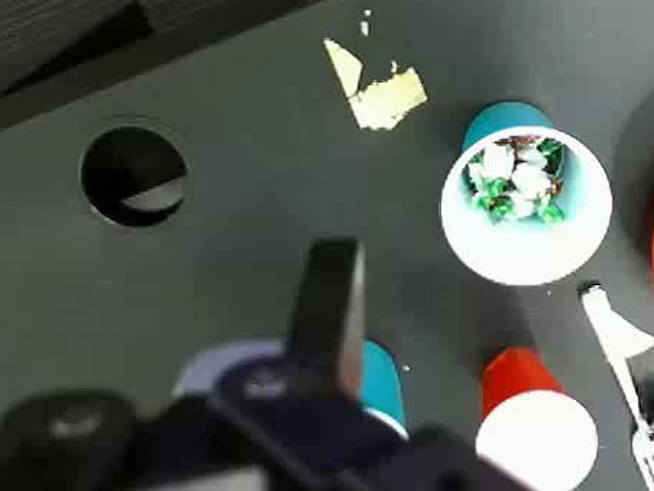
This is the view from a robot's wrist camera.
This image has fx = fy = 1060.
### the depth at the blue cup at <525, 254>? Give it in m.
The blue cup at <525, 254> sits 0.659 m from the camera.

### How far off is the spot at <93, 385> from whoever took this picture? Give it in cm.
The camera is separated from the spot at <93, 385> by 81.9 cm.

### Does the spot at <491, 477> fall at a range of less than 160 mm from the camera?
Yes

